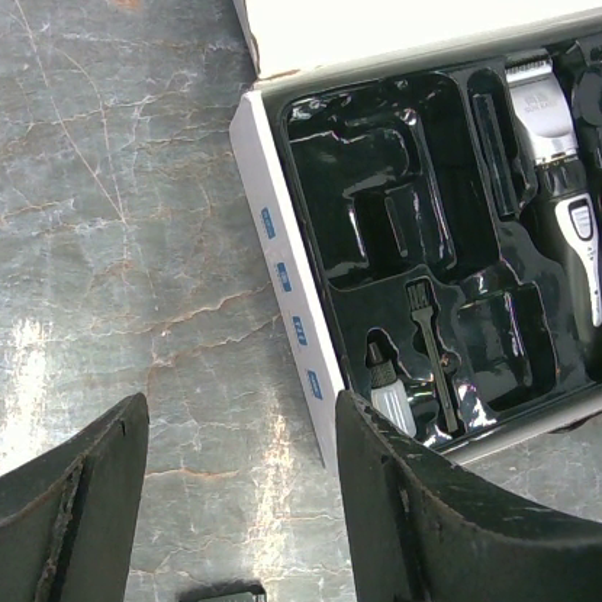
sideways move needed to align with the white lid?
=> 2.8 cm right
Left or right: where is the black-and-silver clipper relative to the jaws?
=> right
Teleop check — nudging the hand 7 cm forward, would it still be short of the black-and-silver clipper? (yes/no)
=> yes
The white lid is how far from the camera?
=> 26.4 cm
